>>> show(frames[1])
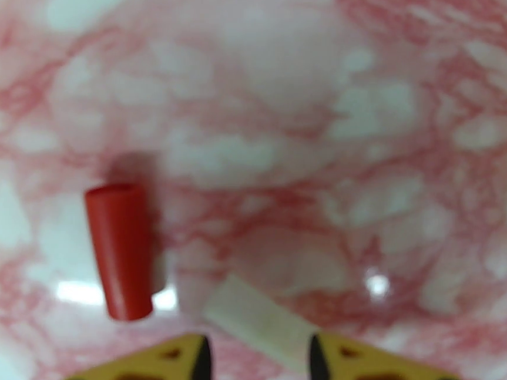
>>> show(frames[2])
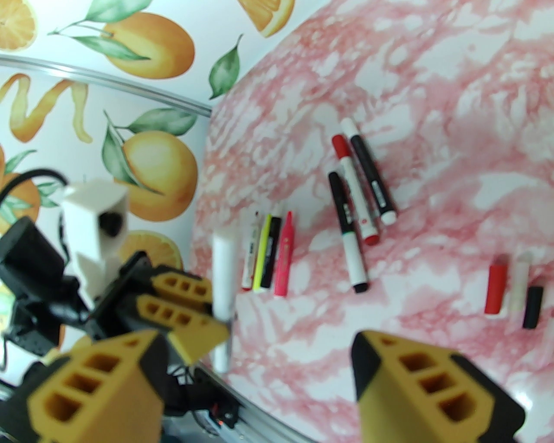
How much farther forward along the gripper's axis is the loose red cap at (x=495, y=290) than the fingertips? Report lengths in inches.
2 inches in the pointing direction.
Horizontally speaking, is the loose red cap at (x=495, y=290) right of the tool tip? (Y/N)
Y
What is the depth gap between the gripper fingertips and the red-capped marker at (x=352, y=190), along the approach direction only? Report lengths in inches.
Roughly 8 inches.
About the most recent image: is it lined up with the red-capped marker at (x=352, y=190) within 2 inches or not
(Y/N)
N
